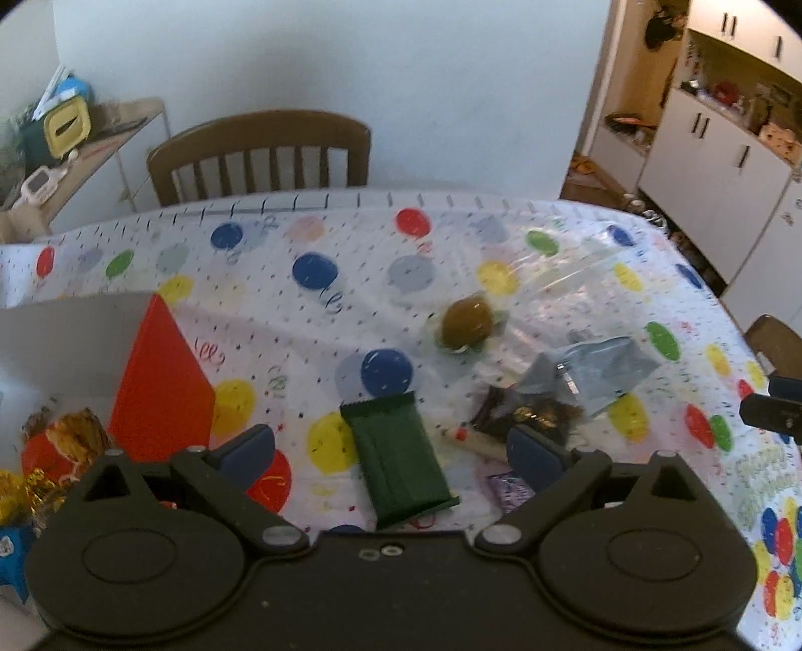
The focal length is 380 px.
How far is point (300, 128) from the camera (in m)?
0.604
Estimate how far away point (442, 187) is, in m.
1.122
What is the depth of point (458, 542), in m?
0.058
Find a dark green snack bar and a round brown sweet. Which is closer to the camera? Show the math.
Dark green snack bar: pixel (402, 471), depth ≈ 22.3 cm
Round brown sweet: pixel (469, 317), depth ≈ 28.6 cm
Comparison: 22.3 < 28.6
Closer: dark green snack bar
